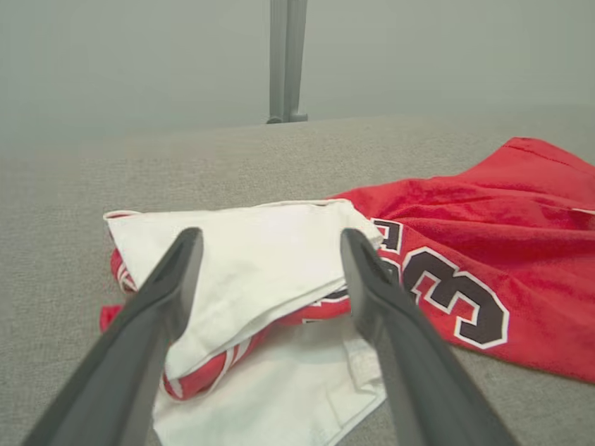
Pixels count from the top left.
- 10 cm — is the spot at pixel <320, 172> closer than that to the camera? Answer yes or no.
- no
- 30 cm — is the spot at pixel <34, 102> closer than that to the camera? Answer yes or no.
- no
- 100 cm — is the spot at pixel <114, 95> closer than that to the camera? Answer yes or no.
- yes
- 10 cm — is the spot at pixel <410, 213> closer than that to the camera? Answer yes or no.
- no
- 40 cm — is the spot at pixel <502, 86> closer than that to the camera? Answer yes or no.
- no
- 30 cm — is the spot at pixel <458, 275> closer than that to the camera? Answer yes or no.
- yes
